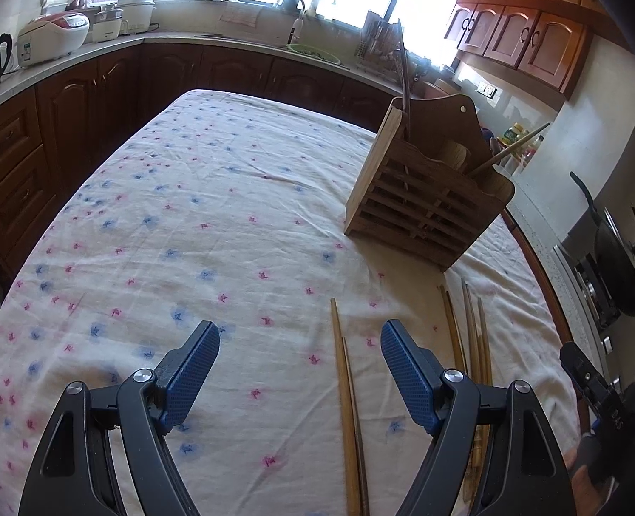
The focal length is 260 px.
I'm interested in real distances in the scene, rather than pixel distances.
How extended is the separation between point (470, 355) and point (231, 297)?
23.9 cm

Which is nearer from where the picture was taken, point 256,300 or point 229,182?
point 256,300

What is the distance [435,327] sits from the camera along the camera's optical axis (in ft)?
0.77

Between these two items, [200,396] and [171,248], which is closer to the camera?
[200,396]

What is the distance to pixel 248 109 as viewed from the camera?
417 mm

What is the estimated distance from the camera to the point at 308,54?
1050 mm

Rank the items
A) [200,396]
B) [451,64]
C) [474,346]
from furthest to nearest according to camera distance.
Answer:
1. [451,64]
2. [474,346]
3. [200,396]

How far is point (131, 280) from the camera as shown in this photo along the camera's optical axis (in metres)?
0.16

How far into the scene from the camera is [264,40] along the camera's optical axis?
120.0cm

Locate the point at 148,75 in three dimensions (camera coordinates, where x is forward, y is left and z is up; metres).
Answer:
(0.888, 0.846, 0.940)

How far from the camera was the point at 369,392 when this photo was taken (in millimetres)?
171

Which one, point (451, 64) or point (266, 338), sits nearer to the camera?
point (266, 338)

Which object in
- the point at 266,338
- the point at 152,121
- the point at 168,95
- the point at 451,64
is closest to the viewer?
the point at 266,338

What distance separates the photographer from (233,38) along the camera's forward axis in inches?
44.85

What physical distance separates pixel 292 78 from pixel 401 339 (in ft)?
4.21

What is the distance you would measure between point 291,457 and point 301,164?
324 millimetres

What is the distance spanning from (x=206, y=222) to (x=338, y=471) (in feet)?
0.72

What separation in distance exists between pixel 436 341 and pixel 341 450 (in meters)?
0.14

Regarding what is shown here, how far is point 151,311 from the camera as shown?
0.493 ft

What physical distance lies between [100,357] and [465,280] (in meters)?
0.38

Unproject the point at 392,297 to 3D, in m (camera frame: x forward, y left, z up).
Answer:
(0.239, -0.071, -0.037)

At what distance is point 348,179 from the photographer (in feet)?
1.17

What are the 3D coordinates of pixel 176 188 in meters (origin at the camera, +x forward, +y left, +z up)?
(0.230, 0.141, 0.070)
